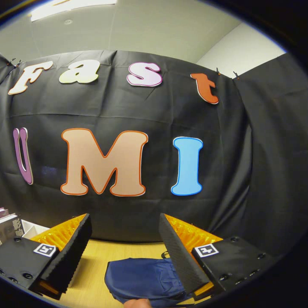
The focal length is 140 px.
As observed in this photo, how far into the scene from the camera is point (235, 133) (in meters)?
0.751

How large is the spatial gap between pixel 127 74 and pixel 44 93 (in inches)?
18.83

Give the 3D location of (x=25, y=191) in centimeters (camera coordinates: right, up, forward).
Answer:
(-67.1, -22.8, 46.6)

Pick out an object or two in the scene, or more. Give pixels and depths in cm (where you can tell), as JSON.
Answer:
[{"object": "blue schoolbag", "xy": [141, 278]}, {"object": "wooden table", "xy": [99, 256], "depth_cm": 41.6}]

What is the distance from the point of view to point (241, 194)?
0.701m

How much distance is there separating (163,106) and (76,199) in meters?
0.643

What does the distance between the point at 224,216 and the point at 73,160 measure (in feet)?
2.888

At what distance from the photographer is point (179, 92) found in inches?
27.20

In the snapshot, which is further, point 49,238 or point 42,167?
point 42,167

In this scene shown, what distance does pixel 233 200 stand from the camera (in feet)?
2.268

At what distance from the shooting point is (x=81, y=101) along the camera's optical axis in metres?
0.554

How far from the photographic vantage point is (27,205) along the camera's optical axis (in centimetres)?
46.1

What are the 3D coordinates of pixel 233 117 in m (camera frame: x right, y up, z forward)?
(0.529, 0.263, 0.770)

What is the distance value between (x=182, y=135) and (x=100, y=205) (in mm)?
525

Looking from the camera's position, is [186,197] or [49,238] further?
[186,197]

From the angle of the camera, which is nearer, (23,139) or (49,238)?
(49,238)

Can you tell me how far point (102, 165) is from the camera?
1.726 ft

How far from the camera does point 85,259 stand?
368 millimetres
